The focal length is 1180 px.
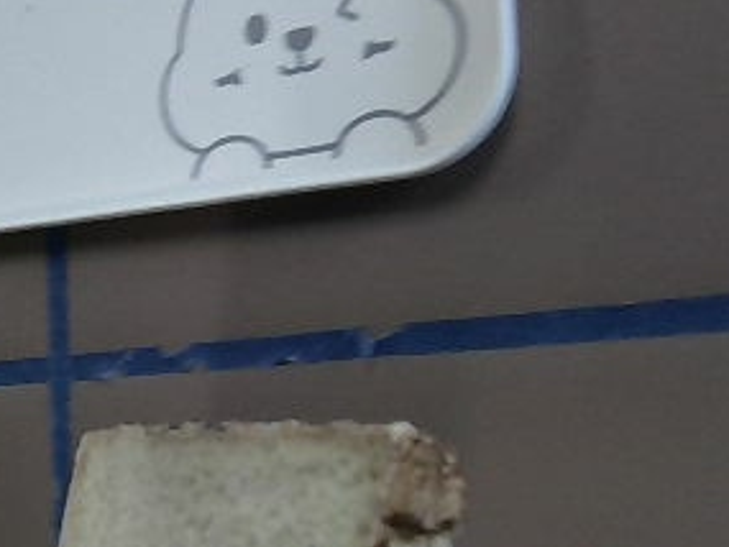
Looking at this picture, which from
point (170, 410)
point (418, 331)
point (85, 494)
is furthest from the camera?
point (170, 410)

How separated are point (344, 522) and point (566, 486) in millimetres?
188

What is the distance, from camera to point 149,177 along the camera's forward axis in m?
0.400

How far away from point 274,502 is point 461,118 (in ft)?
0.712

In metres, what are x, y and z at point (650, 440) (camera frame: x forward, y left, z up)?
(0.319, -0.074, -0.044)

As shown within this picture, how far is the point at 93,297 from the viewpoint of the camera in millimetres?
402

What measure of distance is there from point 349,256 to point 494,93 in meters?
0.064

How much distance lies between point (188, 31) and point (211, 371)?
0.382 ft

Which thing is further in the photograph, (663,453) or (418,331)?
(418,331)

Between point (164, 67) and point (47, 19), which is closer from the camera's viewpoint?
point (164, 67)

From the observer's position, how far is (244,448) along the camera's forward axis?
0.520 ft

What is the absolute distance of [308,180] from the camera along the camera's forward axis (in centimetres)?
36.8

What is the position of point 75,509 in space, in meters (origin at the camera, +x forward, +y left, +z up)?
(0.170, 0.043, -0.035)

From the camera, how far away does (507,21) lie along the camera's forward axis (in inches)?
13.82

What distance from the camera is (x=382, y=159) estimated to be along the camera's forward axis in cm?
36.3

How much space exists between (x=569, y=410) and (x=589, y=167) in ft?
0.219

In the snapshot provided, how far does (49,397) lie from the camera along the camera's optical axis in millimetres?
404

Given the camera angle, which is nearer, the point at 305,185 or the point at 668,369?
the point at 668,369

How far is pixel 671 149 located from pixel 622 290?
0.039m

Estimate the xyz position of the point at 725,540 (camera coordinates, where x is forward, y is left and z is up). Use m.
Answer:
(0.309, -0.090, -0.068)

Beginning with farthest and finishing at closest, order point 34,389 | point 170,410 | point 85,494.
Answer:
point 34,389
point 170,410
point 85,494

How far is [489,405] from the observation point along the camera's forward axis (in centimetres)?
33.8

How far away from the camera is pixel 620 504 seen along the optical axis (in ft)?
1.051
